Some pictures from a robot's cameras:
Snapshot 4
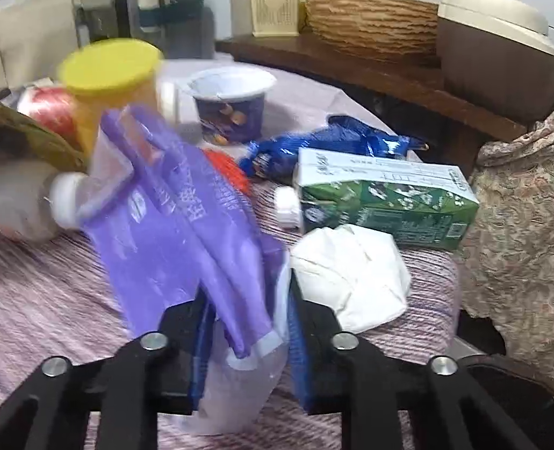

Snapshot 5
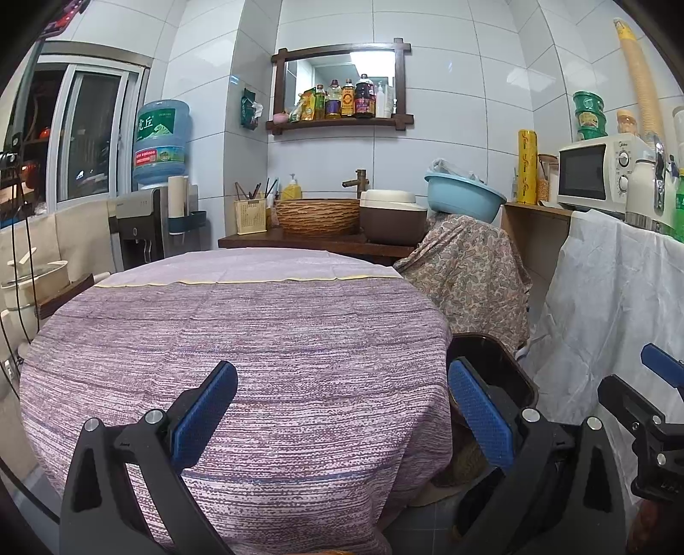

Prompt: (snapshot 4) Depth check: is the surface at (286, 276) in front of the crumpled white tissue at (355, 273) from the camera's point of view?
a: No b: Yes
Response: b: Yes

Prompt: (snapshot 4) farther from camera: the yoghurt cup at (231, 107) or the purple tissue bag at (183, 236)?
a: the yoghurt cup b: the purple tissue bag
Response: a: the yoghurt cup

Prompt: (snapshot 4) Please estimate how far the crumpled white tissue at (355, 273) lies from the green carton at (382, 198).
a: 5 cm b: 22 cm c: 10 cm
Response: a: 5 cm

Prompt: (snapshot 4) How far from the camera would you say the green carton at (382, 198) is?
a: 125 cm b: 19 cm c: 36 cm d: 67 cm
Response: b: 19 cm

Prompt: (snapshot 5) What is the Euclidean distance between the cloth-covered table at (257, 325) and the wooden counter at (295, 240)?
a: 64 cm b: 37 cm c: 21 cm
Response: a: 64 cm

